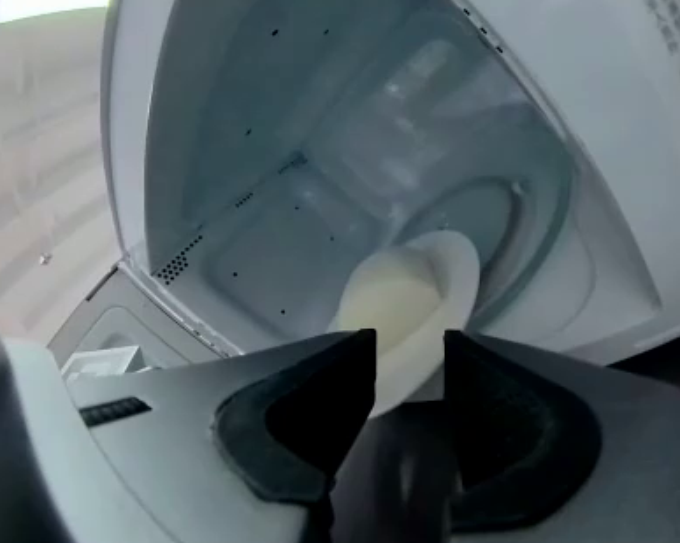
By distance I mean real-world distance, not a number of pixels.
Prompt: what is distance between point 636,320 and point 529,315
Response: 4.9 cm

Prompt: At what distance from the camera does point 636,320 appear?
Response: 5.9 cm

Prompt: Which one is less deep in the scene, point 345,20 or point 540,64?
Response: Point 540,64

